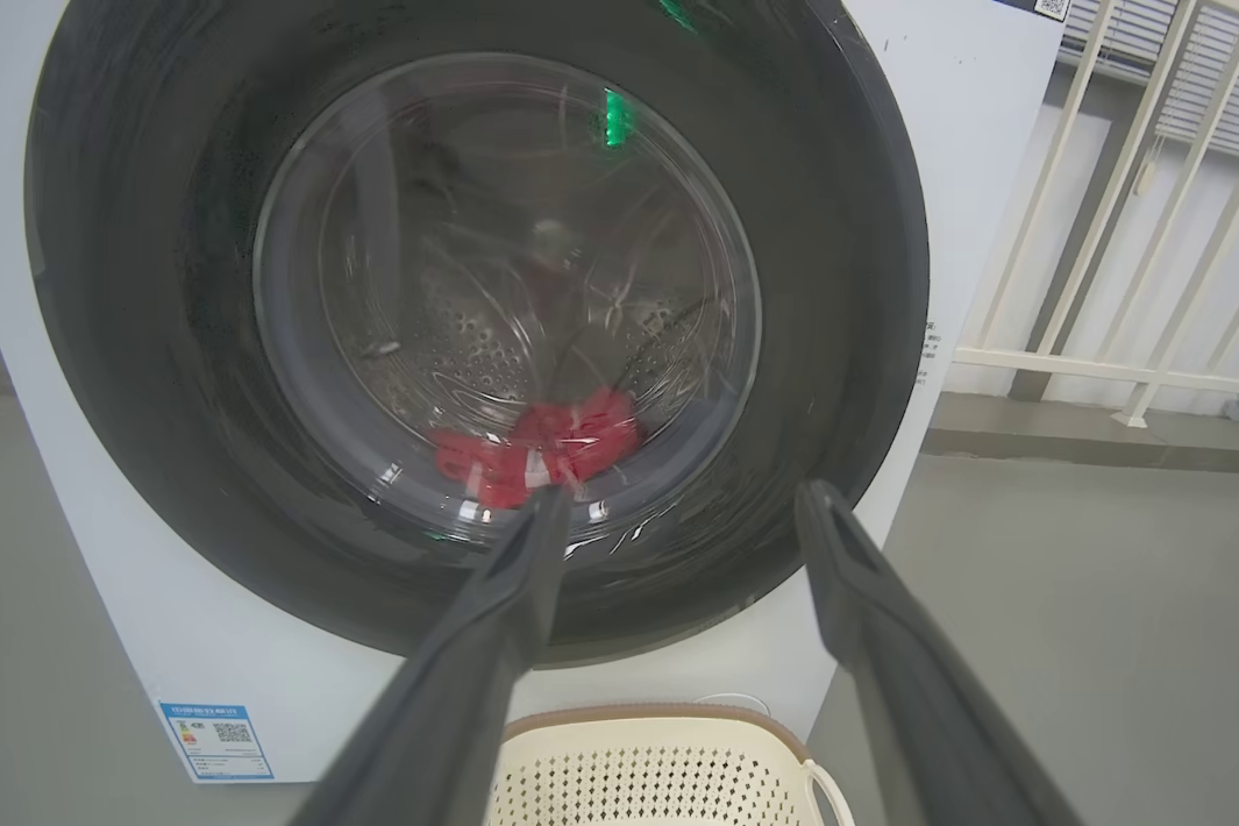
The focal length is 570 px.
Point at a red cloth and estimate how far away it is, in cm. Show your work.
Pixel: (570, 440)
Opposite edges: (447, 476), (637, 426)
Apparent size = √((637 - 447)² + (476 - 426)²) = 196 px
Real size ≈ 15.4 cm
Depth = focal length × real size / apparent size = 570 × 15.4 / 196 = 44.8 cm
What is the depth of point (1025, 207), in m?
1.339
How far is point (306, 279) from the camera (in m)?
0.346
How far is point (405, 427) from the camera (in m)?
0.438
